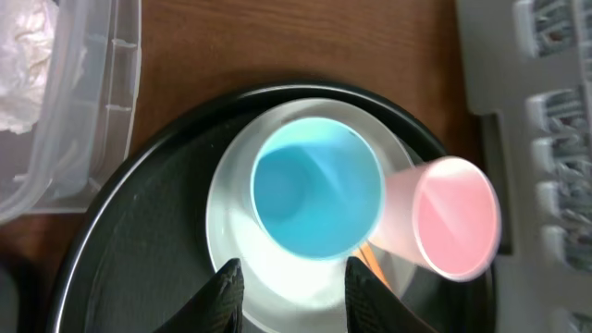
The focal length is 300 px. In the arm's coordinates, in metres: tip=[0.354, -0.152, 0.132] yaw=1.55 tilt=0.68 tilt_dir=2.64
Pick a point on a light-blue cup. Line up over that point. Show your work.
Light-blue cup: pixel (317, 178)
Going straight down, the gripper lands at: (231, 236)
Gap right in the picture ≈ 0.068 m
Gap up in the picture ≈ 0.045 m
Picture right, in the arm's axes = (cos(yaw), sin(yaw)) = (cos(1.55), sin(1.55)) = (0.021, 1.000)
Picture up, in the arm's axes = (-sin(yaw), cos(yaw)) = (-1.000, 0.021)
Move = gap right · picture right + gap up · picture up = 0.068 · (0.021, 1.000) + 0.045 · (-1.000, 0.021) = (-0.044, 0.069) m
Target = tip + move = (0.354, -0.152) + (-0.044, 0.069) = (0.310, -0.083) m
Distance to move = √((-0.044)² + 0.069²) = 0.082 m
Lined up already (within 0.02 m)? 0.082 ≥ 0.02, so no
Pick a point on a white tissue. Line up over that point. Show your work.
White tissue: pixel (25, 65)
Going straight down, the gripper lands at: (231, 236)
Gap right in the picture ≈ -0.119 m
Gap up in the picture ≈ 0.096 m
Picture right, in the arm's axes = (cos(yaw), sin(yaw)) = (cos(1.55), sin(1.55)) = (0.021, 1.000)
Picture up, in the arm's axes = (-sin(yaw), cos(yaw)) = (-1.000, 0.021)
Move = gap right · picture right + gap up · picture up = -0.119 · (0.021, 1.000) + 0.096 · (-1.000, 0.021) = (-0.098, -0.117) m
Target = tip + move = (0.354, -0.152) + (-0.098, -0.117) = (0.256, -0.269) m
Distance to move = √((-0.098)² + (-0.117)²) = 0.153 m
Lined up already (within 0.02 m)? 0.153 ≥ 0.02, so no
